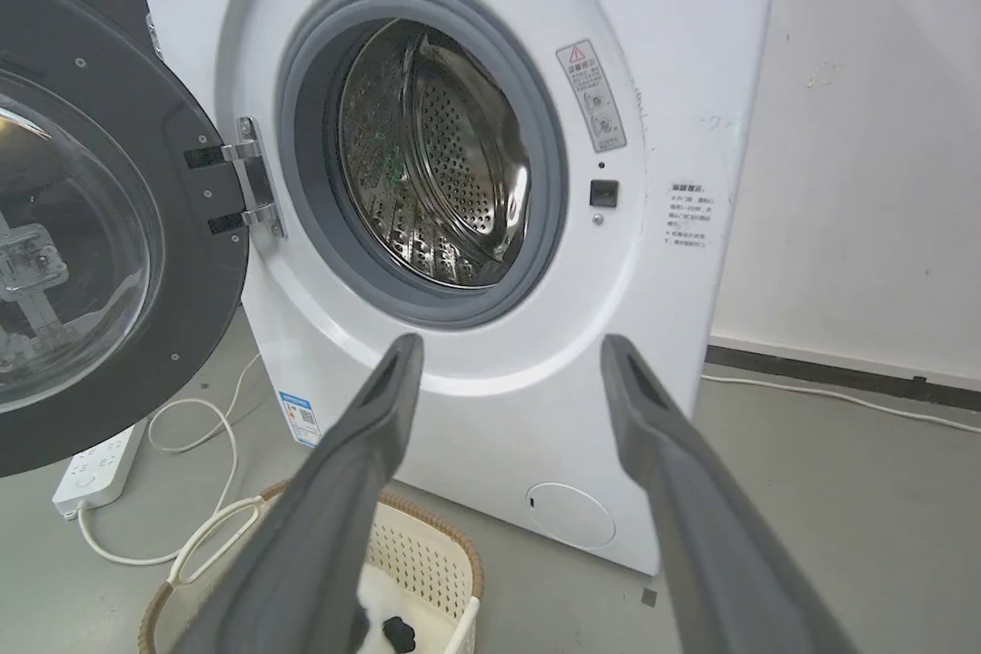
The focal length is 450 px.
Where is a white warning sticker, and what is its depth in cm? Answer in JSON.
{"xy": [592, 94], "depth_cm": 33.5}
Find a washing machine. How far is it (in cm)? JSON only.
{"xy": [484, 401], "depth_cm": 51.4}
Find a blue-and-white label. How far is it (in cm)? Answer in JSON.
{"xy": [302, 419], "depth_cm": 72.2}
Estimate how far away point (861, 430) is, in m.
0.756
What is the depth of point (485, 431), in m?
0.539
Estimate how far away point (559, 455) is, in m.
0.504
